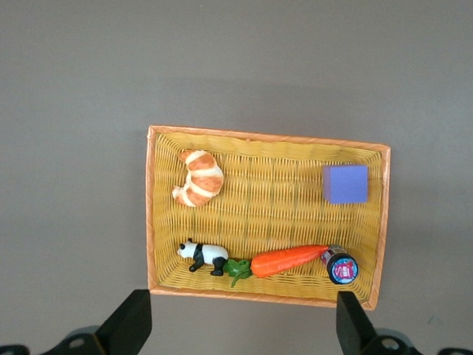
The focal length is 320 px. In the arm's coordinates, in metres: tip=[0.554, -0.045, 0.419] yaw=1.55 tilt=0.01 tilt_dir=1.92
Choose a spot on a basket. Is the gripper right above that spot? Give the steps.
Basket: pixel (271, 206)
Going straight down, the gripper lands at: (256, 205)
Offset right in the picture ≈ 0.026 m
Offset up in the picture ≈ -0.003 m
Picture right, in the arm's axes = (cos(yaw), sin(yaw)) = (cos(1.55), sin(1.55)) = (0.021, 1.000)
Picture up, in the arm's axes = (-sin(yaw), cos(yaw)) = (-1.000, 0.021)
Move = offset right * picture right + offset up * picture up = 0.026 * (0.021, 1.000) + (-0.003) * (-1.000, 0.021) = (0.004, 0.026) m
Target = tip + move = (0.554, -0.045) + (0.004, 0.026) = (0.558, -0.019) m
Length of the move = sqrt(0.004^2 + 0.026^2) = 0.026 m
Lined up (within 0.02 m)? 0.026 >= 0.02, so no
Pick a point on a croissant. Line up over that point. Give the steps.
Croissant: pixel (204, 183)
Going straight down, the gripper lands at: (256, 205)
Offset right in the picture ≈ -0.085 m
Offset up in the picture ≈ 0.045 m
Picture right, in the arm's axes = (cos(yaw), sin(yaw)) = (cos(1.55), sin(1.55)) = (0.021, 1.000)
Picture up, in the arm's axes = (-sin(yaw), cos(yaw)) = (-1.000, 0.021)
Move = offset right * picture right + offset up * picture up = -0.085 * (0.021, 1.000) + 0.045 * (-1.000, 0.021) = (-0.047, -0.084) m
Target = tip + move = (0.554, -0.045) + (-0.047, -0.084) = (0.507, -0.129) m
Length of the move = sqrt((-0.047)^2 + (-0.084)^2) = 0.096 m
Already lined up (within 0.02 m)? 0.096 >= 0.02, so no
